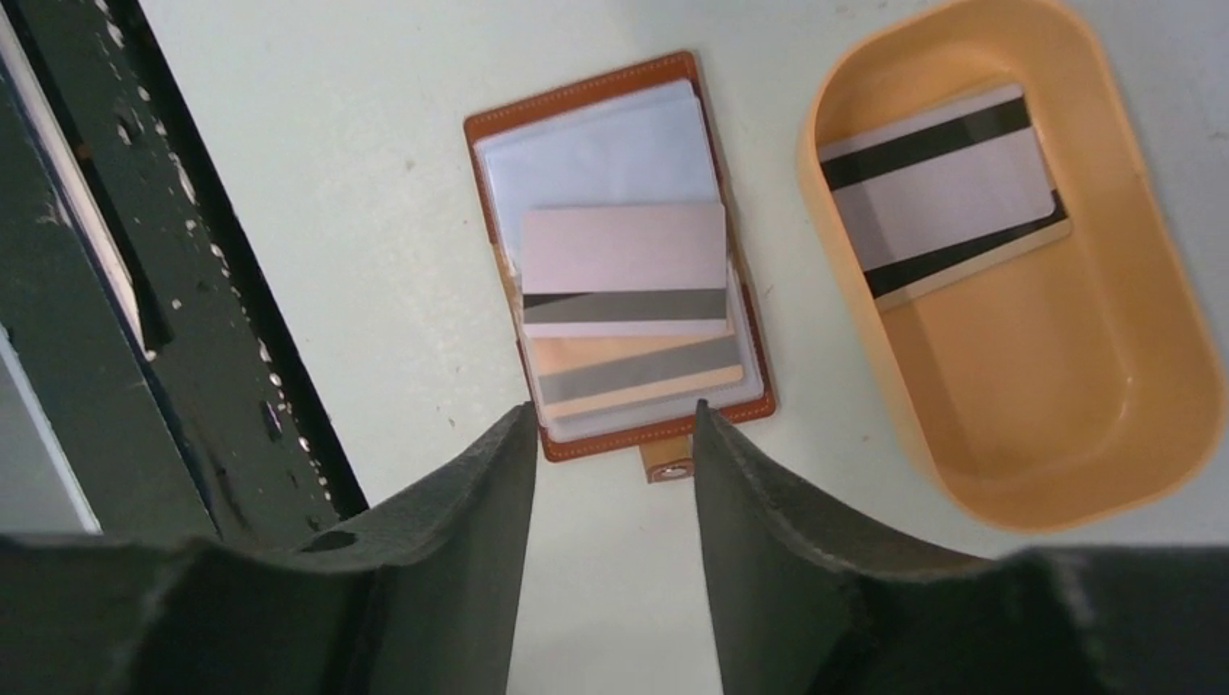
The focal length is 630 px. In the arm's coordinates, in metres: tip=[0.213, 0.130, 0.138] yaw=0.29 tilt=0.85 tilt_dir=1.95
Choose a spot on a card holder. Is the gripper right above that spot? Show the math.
Card holder: pixel (493, 123)
Where the gripper would land: (642, 374)
Gap right in the image ≈ -0.066 m
Gap up in the image ≈ 0.108 m
Image right, in the arm's axes = (cos(yaw), sin(yaw)) = (cos(0.29), sin(0.29)) = (0.958, 0.286)
Image up, in the arm's axes = (-sin(yaw), cos(yaw)) = (-0.286, 0.958)
Move = gap right · image right + gap up · image up = -0.066 · (0.958, 0.286) + 0.108 · (-0.286, 0.958) = (-0.094, 0.085) m
Goal = tip + move = (0.213, 0.130) + (-0.094, 0.085) = (0.119, 0.215) m
Distance to move = √((-0.094)² + 0.085²) = 0.127 m
Lined up (within 0.02 m)? 0.127 ≥ 0.02, so no
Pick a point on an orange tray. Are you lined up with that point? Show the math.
Orange tray: pixel (1047, 362)
Where the gripper would land: (642, 374)
Gap right in the image ≈ 0.166 m
Gap up in the image ≈ 0.007 m
Image right, in the arm's axes = (cos(yaw), sin(yaw)) = (cos(0.29), sin(0.29)) = (0.958, 0.286)
Image up, in the arm's axes = (-sin(yaw), cos(yaw)) = (-0.286, 0.958)
Move = gap right · image right + gap up · image up = 0.166 · (0.958, 0.286) + 0.007 · (-0.286, 0.958) = (0.157, 0.054) m
Goal = tip + move = (0.213, 0.130) + (0.157, 0.054) = (0.370, 0.184) m
Distance to move = √(0.157² + 0.054²) = 0.166 m
Lined up (within 0.02 m)? 0.166 ≥ 0.02, so no
